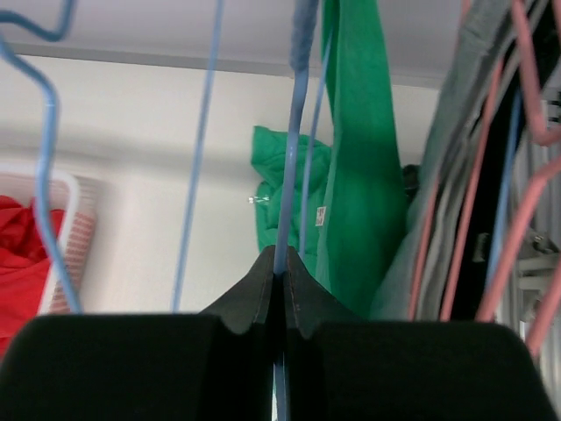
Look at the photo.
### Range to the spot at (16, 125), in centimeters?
60.9 cm

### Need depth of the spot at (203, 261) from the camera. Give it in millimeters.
521 mm

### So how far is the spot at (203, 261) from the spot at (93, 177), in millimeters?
244 mm

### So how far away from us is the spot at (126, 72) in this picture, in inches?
24.2 in

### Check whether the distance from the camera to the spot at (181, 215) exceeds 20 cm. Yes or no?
yes

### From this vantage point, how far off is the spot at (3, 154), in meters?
0.598 m

